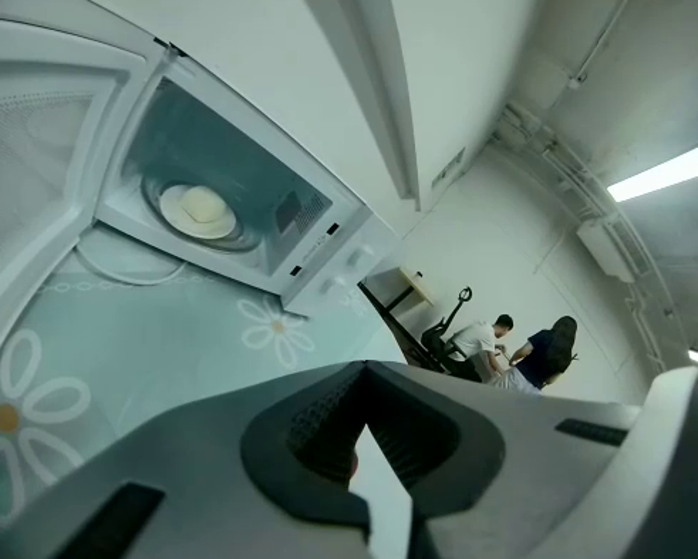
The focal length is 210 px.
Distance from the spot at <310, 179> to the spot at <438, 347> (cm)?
267.3 centimeters

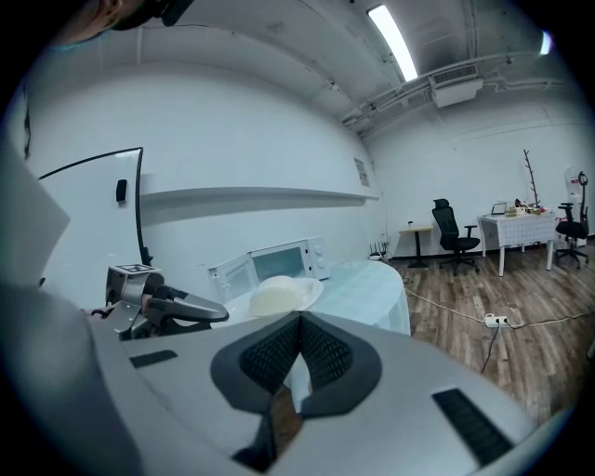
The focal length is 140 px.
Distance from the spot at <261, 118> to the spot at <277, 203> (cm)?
92.2 centimeters

